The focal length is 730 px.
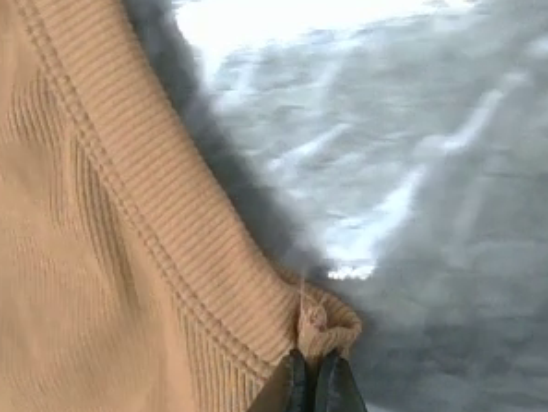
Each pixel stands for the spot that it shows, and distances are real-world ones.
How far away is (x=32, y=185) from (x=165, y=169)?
0.034 m

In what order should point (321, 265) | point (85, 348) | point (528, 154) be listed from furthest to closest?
point (85, 348) → point (321, 265) → point (528, 154)

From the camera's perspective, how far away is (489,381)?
0.440ft

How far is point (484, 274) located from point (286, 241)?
0.040 m

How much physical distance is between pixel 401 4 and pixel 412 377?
0.230ft

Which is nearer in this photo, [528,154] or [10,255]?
[528,154]

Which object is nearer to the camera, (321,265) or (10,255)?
(321,265)

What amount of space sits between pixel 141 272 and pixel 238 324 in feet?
0.083

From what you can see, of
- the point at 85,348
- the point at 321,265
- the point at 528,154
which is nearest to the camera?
the point at 528,154

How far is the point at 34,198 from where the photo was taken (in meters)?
0.164

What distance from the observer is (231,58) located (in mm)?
141

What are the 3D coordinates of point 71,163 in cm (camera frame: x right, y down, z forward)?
(-4.2, -0.8, 15.7)

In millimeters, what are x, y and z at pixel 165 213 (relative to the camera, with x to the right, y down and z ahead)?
(-22, 2, 150)

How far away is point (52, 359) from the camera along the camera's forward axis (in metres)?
0.175

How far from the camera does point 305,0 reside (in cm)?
13.2

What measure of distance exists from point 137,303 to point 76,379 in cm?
2.9

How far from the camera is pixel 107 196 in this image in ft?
0.513

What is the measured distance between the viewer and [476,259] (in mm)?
129

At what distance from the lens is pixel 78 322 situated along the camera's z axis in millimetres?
169

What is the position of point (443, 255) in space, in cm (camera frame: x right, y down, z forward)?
(3.1, 0.9, 13.2)

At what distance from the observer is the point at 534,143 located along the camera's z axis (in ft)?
0.395
